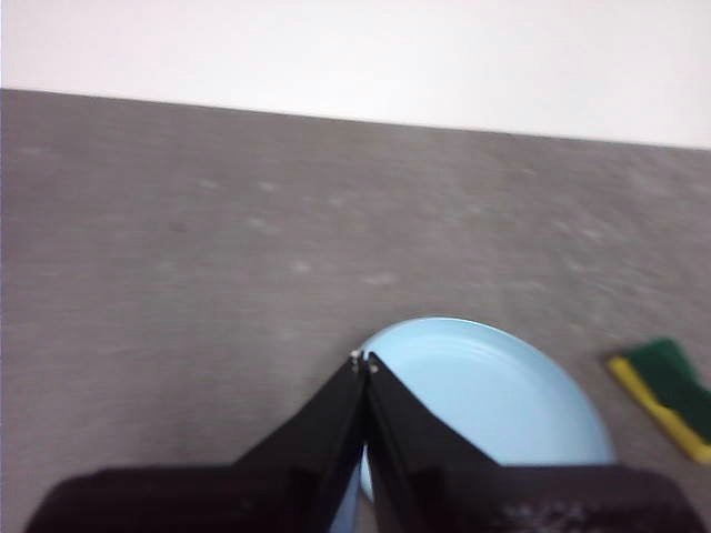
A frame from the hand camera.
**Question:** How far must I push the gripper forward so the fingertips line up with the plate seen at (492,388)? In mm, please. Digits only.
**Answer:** 243

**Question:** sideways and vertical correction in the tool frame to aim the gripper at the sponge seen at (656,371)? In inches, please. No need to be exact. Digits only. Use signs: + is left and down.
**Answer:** [-10, 7]

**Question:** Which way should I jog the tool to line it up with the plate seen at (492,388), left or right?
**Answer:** right

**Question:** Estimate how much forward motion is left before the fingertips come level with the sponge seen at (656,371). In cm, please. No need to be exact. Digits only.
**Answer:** 27

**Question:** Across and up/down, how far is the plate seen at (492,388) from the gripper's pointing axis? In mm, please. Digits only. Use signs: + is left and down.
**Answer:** [-107, 169]

